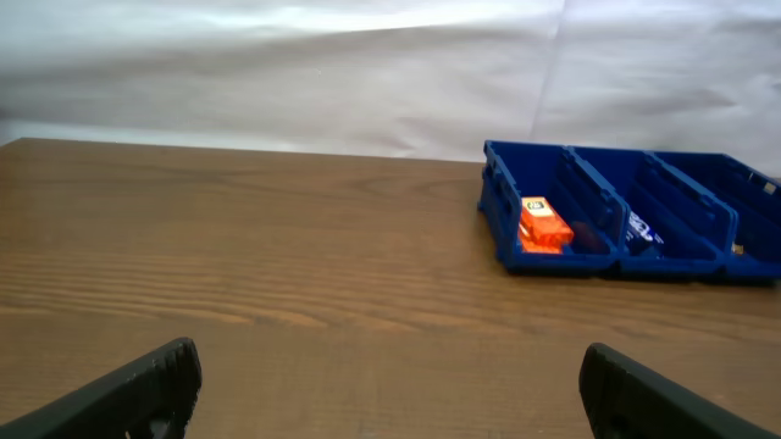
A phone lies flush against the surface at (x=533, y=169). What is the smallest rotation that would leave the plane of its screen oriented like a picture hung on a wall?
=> Approximately 5°.
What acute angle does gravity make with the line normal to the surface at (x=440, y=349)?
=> Approximately 0°.
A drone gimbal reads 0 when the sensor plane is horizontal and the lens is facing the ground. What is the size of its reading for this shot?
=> Approximately 58°.
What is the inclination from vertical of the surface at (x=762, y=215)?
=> Approximately 3°.
